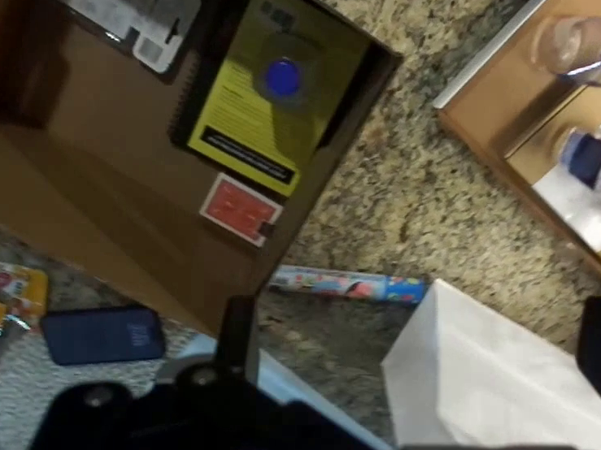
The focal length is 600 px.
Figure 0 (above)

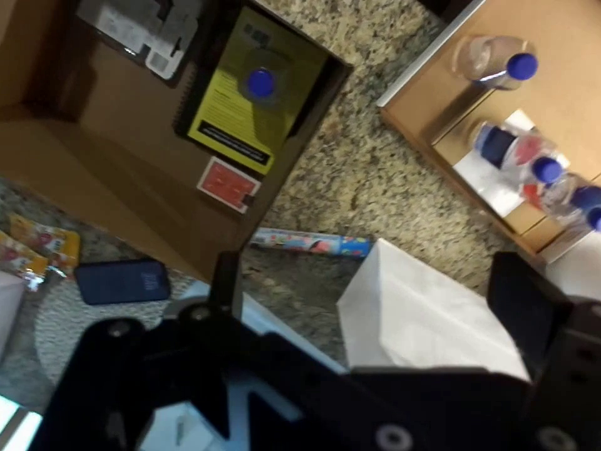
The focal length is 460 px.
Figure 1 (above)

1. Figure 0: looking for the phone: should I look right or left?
left
